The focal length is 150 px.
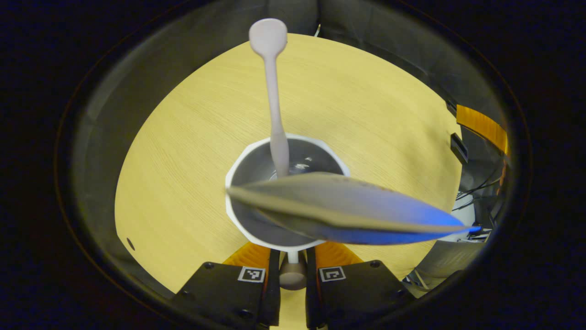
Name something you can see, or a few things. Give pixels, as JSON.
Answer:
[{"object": "toothbrush", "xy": [274, 101]}]

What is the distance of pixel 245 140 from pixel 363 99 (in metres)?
0.257

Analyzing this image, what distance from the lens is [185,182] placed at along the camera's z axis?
209 millimetres

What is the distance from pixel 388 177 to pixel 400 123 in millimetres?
152

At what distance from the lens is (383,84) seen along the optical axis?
27.3 cm

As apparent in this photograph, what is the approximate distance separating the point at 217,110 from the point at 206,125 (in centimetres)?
4.0

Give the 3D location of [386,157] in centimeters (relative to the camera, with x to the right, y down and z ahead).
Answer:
(17.6, -2.3, 23.3)

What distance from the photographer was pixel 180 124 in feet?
0.761

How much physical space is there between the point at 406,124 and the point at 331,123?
0.197 m

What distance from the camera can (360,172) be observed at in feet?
0.730

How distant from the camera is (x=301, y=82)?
25.9cm

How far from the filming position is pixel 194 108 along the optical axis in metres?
0.241

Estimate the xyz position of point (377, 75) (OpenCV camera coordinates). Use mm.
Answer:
(239, -295, 280)

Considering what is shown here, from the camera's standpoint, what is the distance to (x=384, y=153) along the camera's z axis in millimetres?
234

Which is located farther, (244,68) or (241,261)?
(244,68)

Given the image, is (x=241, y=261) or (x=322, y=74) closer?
(x=241, y=261)

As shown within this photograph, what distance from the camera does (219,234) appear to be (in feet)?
0.637
